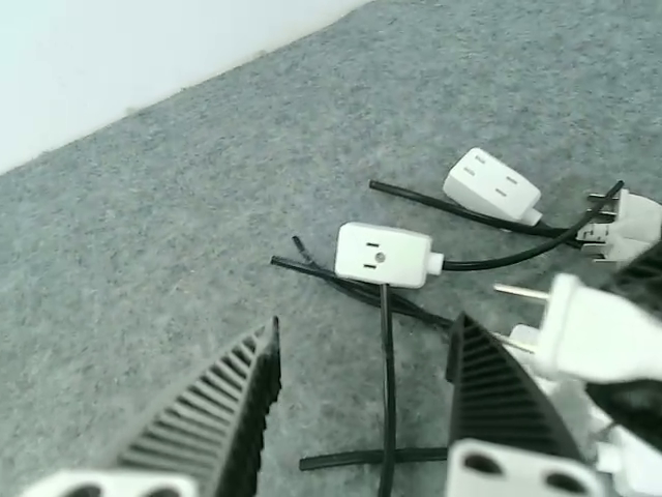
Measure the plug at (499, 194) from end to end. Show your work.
Actual size ≈ 5.7 cm
Edges: (454, 166), (539, 219)
Apparent size = √((539 - 454)² + (219 - 166)²) = 100 px
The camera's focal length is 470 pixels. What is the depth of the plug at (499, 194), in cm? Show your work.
Depth = focal length · actual size / apparent size = 470 · 5.7 / 100 = 26.8 cm
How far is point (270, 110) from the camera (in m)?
0.365
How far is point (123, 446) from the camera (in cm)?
8.0
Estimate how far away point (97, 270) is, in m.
0.296
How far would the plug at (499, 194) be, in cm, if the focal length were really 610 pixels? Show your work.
Depth = focal length · actual size / apparent size = 610 · 5.7 / 100 = 34.8 cm
